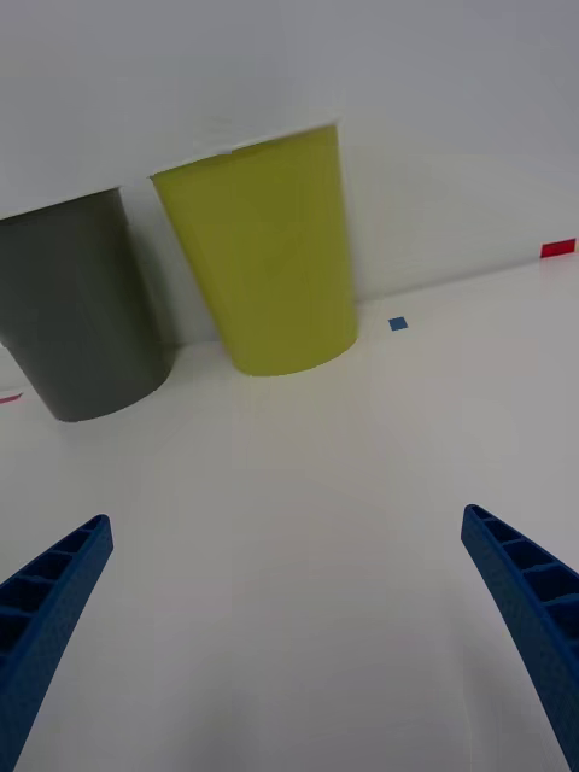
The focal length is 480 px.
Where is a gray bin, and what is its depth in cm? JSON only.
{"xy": [72, 302], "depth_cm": 48.7}
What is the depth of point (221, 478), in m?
0.379
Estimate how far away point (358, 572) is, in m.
0.266
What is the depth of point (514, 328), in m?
0.480
